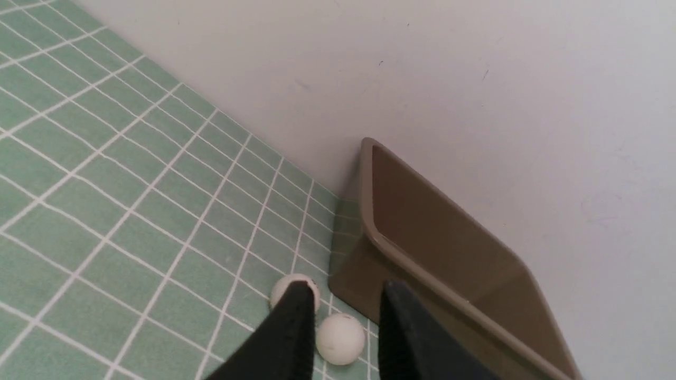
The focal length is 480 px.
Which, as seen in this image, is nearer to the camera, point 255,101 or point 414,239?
point 255,101

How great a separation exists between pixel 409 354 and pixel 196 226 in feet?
1.10

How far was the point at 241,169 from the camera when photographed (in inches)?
19.88

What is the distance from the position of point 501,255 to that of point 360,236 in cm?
29.3

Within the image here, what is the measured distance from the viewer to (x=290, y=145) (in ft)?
1.95

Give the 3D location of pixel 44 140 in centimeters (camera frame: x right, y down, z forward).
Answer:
(-21.4, -4.1, 34.7)

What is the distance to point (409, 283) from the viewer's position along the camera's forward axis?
41.8cm

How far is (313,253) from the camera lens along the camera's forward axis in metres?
0.49

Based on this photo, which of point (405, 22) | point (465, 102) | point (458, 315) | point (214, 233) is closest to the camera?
point (214, 233)

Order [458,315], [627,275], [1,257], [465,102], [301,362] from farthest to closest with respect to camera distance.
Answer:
[627,275], [465,102], [458,315], [1,257], [301,362]

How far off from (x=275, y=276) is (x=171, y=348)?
13.2 centimetres

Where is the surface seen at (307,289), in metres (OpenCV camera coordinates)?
(-0.007, 0.021, 0.109)

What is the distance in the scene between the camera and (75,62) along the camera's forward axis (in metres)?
0.44

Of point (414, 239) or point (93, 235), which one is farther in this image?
point (414, 239)

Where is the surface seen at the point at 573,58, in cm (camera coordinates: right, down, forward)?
(25.5, -15.0, 52.3)

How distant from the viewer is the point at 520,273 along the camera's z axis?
2.072 feet

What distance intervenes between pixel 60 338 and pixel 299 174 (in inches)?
14.23

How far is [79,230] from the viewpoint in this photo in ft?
1.03

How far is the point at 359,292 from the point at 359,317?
2.9 centimetres

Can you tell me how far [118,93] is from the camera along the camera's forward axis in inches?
17.72

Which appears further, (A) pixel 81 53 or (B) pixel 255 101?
(B) pixel 255 101

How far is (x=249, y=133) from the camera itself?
0.57m

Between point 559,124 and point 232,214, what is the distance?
387 millimetres
